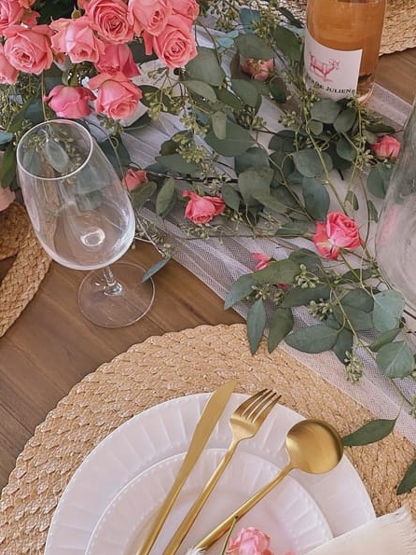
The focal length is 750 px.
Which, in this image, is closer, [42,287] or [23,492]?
[23,492]

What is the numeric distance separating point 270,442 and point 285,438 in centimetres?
2

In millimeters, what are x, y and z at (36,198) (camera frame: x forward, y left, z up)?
(640, 142, 66)

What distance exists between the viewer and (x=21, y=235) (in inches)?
32.5

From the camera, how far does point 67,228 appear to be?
67 centimetres

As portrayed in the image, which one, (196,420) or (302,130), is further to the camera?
(302,130)

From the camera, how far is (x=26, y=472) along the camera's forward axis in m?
0.67

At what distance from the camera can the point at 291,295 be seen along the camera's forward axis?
0.73 m

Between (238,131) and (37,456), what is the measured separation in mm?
383

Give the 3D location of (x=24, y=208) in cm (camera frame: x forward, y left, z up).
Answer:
(84, 20, 8)

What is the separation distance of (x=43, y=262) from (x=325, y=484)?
0.38m

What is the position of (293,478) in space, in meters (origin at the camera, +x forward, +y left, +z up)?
(0.62, -0.07, -0.17)

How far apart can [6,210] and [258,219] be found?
279 mm

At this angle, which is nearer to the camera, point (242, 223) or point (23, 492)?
point (23, 492)

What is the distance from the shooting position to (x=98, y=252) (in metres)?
0.70

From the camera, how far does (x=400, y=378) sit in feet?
2.22

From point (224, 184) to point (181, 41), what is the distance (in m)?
0.20

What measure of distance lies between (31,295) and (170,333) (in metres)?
0.15

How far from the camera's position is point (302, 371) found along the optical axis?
705 mm

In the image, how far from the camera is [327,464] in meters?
0.62

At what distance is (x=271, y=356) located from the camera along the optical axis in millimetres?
716
